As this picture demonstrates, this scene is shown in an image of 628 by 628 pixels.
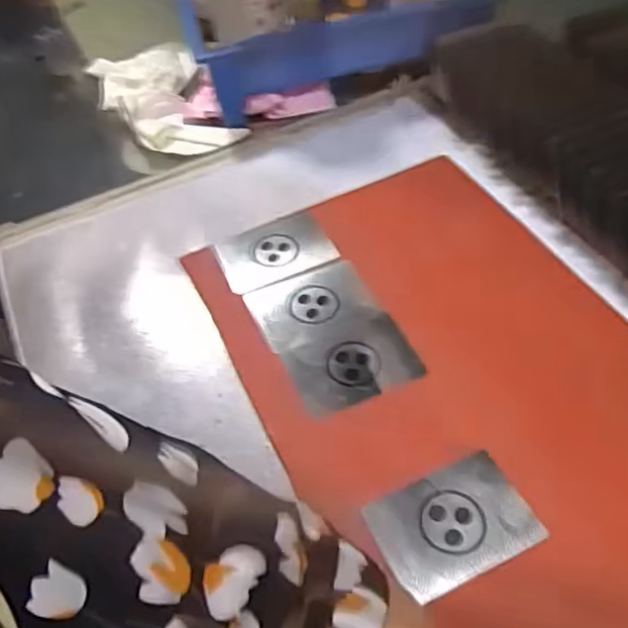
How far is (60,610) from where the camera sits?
21.6cm

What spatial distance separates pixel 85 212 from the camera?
61.1 cm

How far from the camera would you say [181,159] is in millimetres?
660

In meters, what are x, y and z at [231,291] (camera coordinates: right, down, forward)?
(-0.065, -0.018, 0.519)

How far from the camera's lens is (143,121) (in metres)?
0.686

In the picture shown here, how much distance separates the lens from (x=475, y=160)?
0.619 meters

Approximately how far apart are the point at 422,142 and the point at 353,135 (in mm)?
69

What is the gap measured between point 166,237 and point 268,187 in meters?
0.110

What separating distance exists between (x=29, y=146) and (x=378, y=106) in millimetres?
383

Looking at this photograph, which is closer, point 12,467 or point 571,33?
point 12,467

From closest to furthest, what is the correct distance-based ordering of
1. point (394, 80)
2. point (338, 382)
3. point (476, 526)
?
point (476, 526) → point (338, 382) → point (394, 80)

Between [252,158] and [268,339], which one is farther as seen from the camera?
[252,158]

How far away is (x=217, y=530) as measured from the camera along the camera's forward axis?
24.3cm

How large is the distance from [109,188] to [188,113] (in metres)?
0.126

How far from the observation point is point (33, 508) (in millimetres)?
209

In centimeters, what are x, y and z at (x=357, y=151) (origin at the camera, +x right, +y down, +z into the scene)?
(4.3, -15.7, 64.1)

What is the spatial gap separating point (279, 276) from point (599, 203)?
24.0 centimetres

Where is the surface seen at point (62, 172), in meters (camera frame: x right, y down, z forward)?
(-0.258, -0.145, 0.674)

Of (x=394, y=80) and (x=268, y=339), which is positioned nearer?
(x=268, y=339)

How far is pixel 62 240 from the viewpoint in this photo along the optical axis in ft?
1.906

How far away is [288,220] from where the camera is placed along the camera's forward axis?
0.573 metres

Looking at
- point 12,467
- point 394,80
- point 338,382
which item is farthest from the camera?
point 394,80
